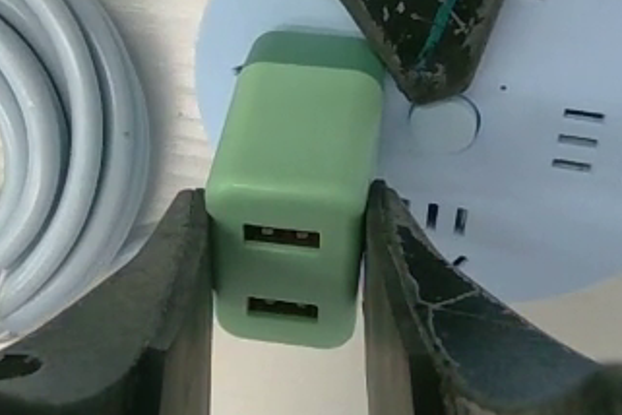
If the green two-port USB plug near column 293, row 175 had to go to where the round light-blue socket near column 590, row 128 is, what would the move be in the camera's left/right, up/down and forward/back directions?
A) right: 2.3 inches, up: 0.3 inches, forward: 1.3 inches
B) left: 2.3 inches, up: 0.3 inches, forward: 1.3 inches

A)

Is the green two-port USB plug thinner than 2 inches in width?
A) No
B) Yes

B)

